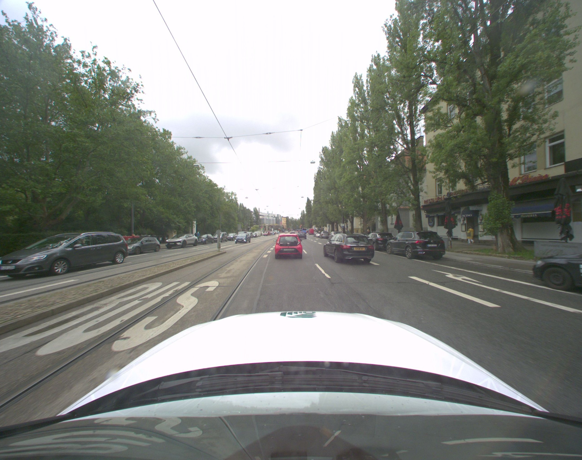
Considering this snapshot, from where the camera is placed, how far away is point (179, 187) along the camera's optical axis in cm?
5110

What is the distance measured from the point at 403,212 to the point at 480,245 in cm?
2077

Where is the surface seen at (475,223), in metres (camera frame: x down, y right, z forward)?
(-0.55, 17.79, 21.53)

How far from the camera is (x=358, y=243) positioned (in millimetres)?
9857

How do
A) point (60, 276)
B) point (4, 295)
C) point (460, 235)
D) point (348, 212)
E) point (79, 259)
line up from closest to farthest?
point (4, 295) < point (60, 276) < point (79, 259) < point (460, 235) < point (348, 212)

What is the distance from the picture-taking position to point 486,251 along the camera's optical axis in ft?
43.7

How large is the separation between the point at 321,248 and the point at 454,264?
38.8ft

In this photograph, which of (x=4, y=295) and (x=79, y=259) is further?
(x=79, y=259)

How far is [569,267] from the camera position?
5.56 meters

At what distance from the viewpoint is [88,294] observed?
5028mm

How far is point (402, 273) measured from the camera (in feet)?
27.0

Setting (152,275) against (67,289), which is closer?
(67,289)

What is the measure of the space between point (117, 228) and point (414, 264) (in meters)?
37.1

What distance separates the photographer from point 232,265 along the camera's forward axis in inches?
405

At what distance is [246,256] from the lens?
13981 mm

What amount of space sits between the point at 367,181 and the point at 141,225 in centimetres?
3980

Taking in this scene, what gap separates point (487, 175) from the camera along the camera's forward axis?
12849 millimetres

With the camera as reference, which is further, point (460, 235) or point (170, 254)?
point (460, 235)

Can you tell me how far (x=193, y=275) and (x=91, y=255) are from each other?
19.9 feet

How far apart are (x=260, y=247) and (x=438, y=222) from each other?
23.3 m

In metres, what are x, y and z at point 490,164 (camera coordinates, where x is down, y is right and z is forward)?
(-3.65, 11.27, 12.57)

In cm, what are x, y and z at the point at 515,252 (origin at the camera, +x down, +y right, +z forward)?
(132, 1244, 1229)

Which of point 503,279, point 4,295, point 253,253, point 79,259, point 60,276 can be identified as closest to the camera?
point 4,295
